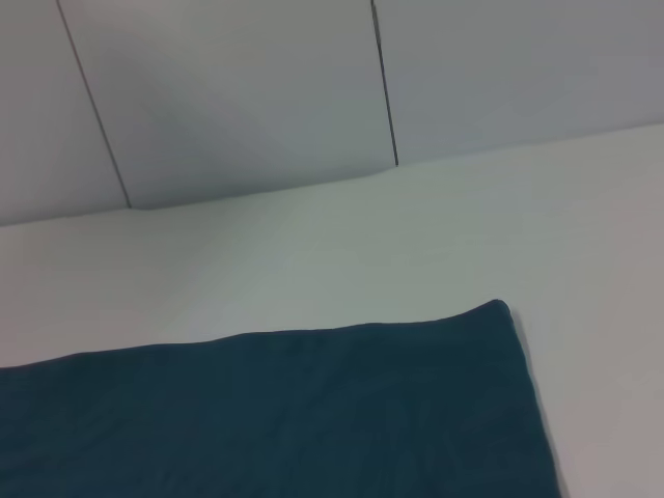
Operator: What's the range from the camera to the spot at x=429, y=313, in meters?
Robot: 0.504 m.
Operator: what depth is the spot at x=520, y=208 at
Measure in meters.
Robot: 0.663 m.
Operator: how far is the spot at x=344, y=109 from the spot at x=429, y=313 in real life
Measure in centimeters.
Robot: 40.1 cm.
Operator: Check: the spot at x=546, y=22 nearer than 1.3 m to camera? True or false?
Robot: True.
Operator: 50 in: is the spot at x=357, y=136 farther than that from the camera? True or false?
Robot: False.
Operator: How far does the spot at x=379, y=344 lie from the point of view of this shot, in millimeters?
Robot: 472 mm.
